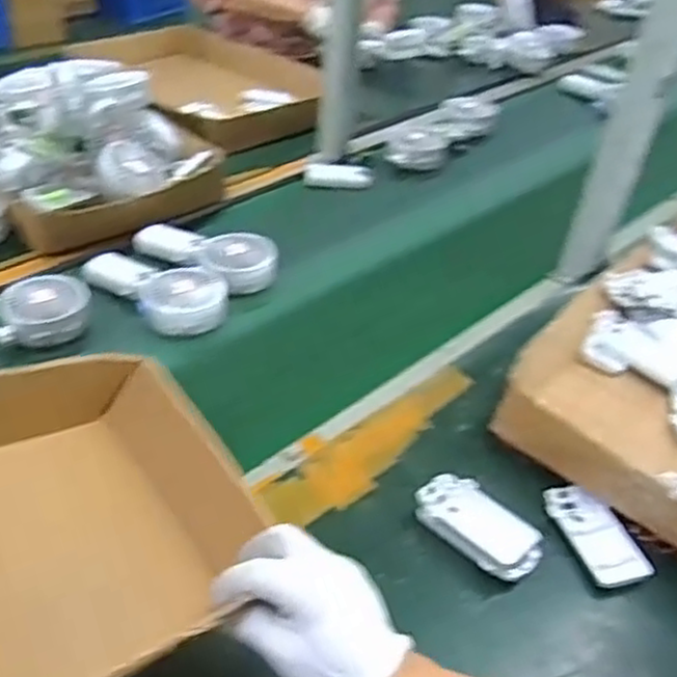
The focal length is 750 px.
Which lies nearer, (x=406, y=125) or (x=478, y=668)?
(x=478, y=668)

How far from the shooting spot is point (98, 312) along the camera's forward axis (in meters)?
0.833

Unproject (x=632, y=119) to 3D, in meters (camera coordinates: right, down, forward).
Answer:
(0.320, -0.238, 0.858)

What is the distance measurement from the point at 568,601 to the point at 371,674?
9.53 inches

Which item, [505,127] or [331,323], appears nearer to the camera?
[331,323]

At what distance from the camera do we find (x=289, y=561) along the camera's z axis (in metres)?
0.449

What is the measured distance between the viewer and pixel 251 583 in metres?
0.433

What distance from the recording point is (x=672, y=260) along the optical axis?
3.051 feet

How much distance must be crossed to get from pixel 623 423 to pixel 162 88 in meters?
1.157

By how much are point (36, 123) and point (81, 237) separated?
0.487 ft

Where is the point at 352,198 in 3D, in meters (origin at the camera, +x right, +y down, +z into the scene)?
(0.020, -0.216, 1.178)

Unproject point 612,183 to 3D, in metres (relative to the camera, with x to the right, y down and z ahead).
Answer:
(0.313, -0.178, 0.899)

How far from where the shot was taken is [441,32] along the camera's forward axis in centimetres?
164.1

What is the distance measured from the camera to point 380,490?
0.660 metres

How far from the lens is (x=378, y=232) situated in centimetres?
121.4

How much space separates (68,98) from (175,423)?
0.584m

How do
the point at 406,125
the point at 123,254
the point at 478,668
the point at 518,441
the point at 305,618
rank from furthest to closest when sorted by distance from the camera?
1. the point at 406,125
2. the point at 123,254
3. the point at 518,441
4. the point at 478,668
5. the point at 305,618

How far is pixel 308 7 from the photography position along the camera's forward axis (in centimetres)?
149.8

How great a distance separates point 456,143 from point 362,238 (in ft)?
0.697

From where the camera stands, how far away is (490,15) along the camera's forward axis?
1648mm

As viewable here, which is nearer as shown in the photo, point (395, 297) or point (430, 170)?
point (395, 297)

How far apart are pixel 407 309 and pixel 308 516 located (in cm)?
49.4

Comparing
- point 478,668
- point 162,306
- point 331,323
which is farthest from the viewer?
point 331,323
